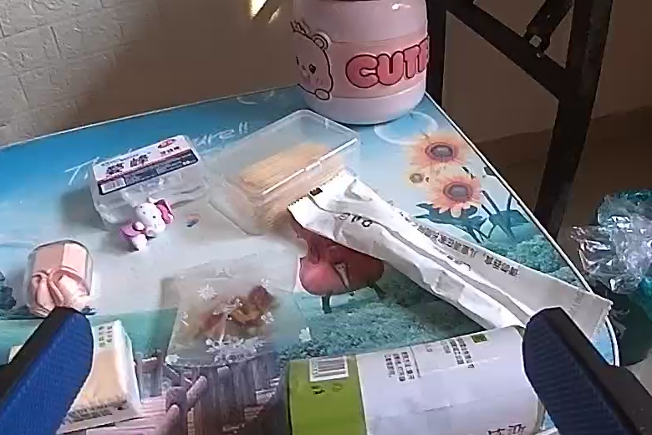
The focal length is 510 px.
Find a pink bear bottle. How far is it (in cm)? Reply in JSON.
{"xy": [359, 9], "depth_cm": 34.3}
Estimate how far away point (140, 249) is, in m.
0.302
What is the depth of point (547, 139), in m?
1.173
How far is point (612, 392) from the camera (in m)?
0.070
